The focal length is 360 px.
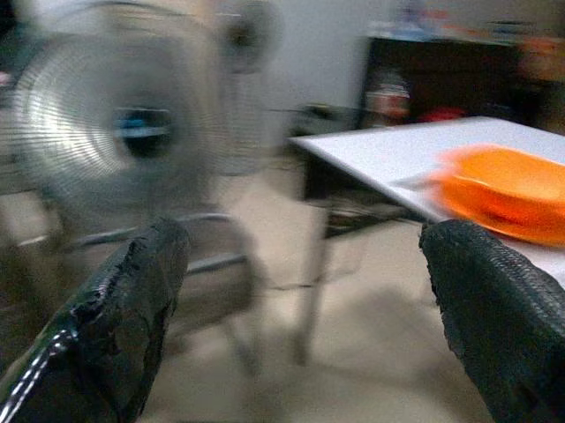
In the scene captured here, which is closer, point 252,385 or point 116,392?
point 116,392

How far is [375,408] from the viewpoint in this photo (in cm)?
86.7

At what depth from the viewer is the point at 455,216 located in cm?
46.1

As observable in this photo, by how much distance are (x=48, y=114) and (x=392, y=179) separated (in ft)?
2.127

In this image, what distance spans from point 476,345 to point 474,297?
0.010 m

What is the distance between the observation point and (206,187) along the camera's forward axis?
2.905 ft

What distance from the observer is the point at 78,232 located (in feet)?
2.668

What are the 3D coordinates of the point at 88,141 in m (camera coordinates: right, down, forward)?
(-0.395, -0.135, 0.726)

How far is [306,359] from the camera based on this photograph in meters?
0.992

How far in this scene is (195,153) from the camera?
2.784ft

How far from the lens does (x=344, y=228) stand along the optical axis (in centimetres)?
83.1

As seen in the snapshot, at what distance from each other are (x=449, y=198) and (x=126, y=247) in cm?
47.7

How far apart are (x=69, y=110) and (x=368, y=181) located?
595 millimetres

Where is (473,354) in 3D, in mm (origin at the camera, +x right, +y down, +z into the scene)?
(41, 32, 77)

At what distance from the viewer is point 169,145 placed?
81.8 centimetres

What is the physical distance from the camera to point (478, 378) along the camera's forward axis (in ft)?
0.254

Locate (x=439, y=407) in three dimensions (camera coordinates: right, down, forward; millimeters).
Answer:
(384, 491, 872)

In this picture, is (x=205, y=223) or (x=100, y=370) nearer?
(x=100, y=370)

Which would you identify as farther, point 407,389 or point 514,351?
point 407,389

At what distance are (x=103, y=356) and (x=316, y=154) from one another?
68.7 centimetres

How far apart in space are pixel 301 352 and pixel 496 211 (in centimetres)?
73.3
